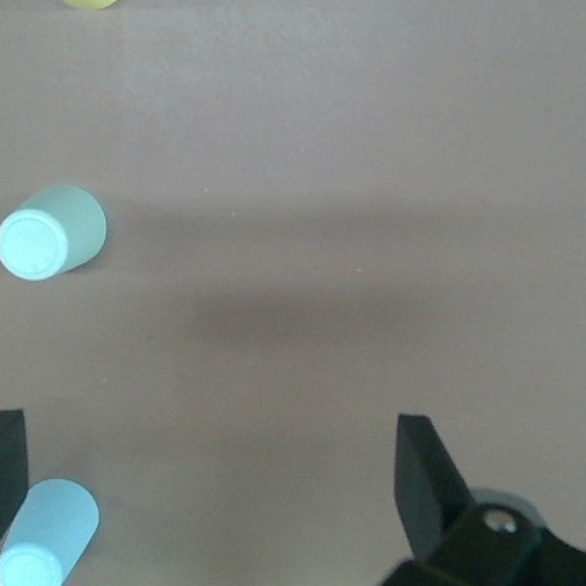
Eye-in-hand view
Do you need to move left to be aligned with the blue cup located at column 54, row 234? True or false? true
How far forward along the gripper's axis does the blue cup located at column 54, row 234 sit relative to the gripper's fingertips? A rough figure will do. It's 13in.
